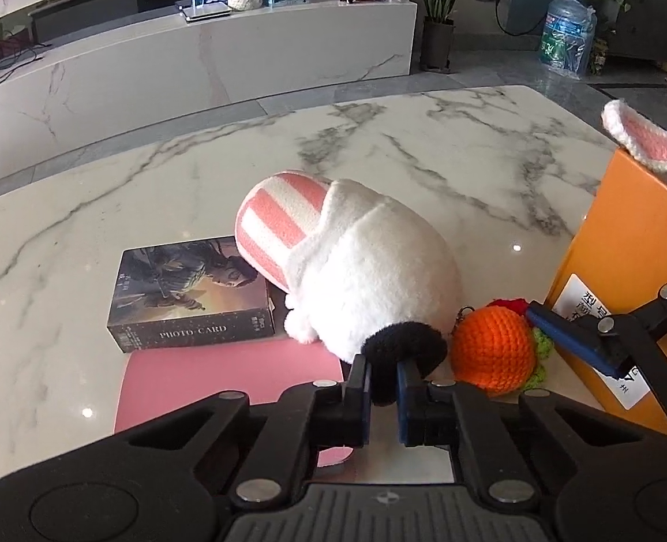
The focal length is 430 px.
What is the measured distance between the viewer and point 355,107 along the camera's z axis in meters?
0.415

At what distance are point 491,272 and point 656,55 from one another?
10.079 ft

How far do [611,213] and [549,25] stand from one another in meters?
2.185

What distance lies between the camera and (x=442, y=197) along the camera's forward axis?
31.0 centimetres

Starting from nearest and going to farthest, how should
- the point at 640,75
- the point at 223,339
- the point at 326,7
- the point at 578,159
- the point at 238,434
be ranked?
the point at 238,434
the point at 223,339
the point at 578,159
the point at 326,7
the point at 640,75

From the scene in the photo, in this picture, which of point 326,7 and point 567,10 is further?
point 567,10

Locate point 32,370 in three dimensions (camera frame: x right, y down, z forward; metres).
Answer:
(-0.177, 0.057, 0.201)

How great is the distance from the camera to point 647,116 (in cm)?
153.9

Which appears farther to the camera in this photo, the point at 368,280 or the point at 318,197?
the point at 318,197

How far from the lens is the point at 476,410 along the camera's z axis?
0.084 m

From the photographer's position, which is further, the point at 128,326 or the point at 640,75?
the point at 640,75

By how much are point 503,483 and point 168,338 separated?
183 millimetres

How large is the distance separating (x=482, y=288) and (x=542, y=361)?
6.1 centimetres

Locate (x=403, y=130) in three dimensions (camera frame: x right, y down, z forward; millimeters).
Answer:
(63, -131, 383)

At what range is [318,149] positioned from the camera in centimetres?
35.4

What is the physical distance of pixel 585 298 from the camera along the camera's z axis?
18.1 centimetres

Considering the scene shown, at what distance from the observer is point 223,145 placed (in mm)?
361

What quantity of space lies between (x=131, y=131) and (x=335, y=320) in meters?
1.357

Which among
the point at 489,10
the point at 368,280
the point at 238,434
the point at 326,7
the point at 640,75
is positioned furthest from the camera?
the point at 640,75

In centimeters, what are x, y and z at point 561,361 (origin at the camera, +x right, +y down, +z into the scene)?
(12.2, 5.0, 20.6)

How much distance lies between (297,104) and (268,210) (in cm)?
128.8

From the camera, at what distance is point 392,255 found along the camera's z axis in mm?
162

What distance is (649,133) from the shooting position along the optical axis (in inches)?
5.61
